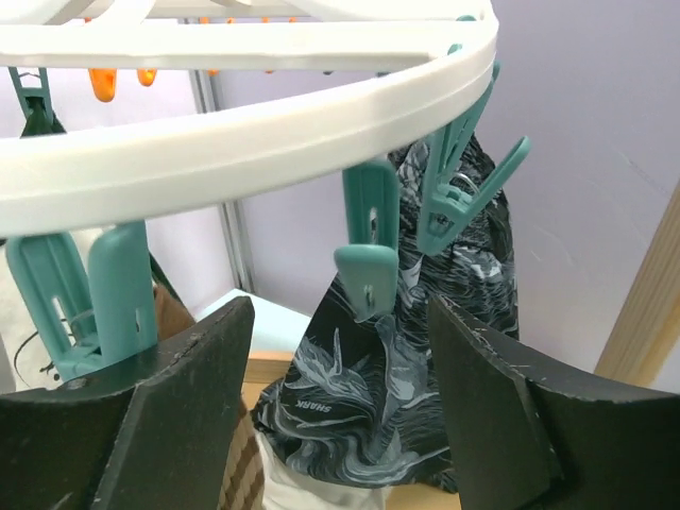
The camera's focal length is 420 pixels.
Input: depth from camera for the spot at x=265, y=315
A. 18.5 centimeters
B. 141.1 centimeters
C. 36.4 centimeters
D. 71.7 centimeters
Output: D. 71.7 centimeters
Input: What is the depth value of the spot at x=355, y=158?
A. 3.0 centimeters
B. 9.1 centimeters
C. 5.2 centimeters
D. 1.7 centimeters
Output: B. 9.1 centimeters
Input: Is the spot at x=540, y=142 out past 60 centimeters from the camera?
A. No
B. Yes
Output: A. No
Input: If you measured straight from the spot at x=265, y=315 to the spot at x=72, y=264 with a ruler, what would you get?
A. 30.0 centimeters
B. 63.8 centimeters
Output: B. 63.8 centimeters
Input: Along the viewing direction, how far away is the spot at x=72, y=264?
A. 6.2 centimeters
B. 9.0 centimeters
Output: B. 9.0 centimeters
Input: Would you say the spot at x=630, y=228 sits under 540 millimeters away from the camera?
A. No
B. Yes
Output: B. Yes
